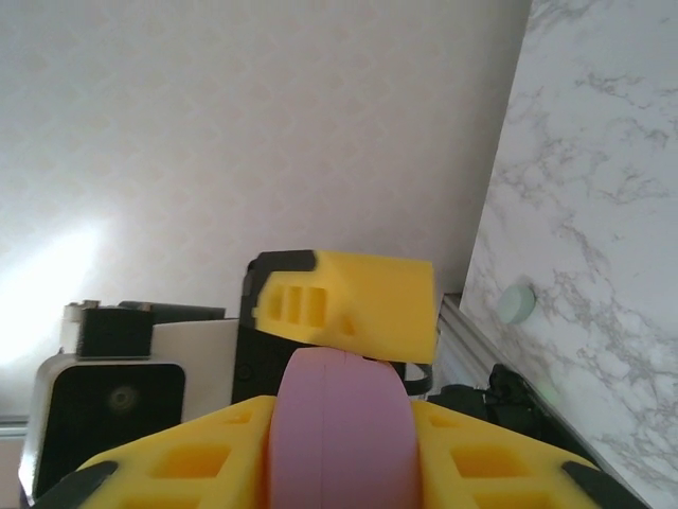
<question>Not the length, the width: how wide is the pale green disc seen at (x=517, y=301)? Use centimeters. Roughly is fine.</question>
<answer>It's about 5 centimeters across.</answer>
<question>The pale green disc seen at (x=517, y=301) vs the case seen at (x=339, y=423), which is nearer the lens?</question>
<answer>I'd say the case.</answer>
